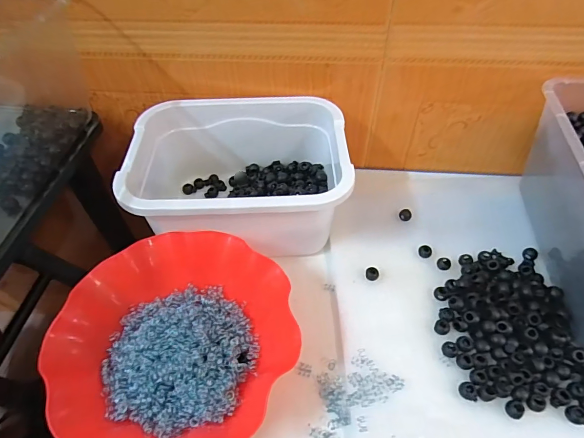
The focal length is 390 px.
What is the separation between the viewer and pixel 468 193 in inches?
21.47

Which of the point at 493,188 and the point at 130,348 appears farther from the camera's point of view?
the point at 493,188

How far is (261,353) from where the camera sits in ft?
1.272

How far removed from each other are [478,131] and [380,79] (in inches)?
6.31

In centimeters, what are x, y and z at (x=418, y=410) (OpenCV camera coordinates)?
(11.8, 17.9, 35.8)

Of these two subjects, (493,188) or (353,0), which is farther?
(493,188)

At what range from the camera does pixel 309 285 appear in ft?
1.496

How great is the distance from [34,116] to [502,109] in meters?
0.607

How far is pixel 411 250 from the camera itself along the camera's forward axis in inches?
18.63

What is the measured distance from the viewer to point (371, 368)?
38.1cm

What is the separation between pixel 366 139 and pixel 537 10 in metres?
0.232

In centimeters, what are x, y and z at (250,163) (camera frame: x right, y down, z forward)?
(-6.1, -8.2, 56.6)

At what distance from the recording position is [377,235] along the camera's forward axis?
1.607 feet

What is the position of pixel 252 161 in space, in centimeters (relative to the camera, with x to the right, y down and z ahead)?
(-5.8, -8.5, 56.6)

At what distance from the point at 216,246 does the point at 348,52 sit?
0.275 metres

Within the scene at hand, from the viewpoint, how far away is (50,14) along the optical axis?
1.465ft

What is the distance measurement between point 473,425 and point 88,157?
0.551 meters

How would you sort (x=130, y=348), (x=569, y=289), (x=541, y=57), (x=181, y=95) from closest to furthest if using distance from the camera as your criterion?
(x=130, y=348) < (x=569, y=289) < (x=541, y=57) < (x=181, y=95)

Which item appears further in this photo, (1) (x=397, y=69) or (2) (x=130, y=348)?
(1) (x=397, y=69)

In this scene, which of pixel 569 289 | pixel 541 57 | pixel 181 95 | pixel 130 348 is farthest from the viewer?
pixel 181 95

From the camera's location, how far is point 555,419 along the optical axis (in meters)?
0.351

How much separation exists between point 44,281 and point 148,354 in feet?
0.918

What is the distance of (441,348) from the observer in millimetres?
393
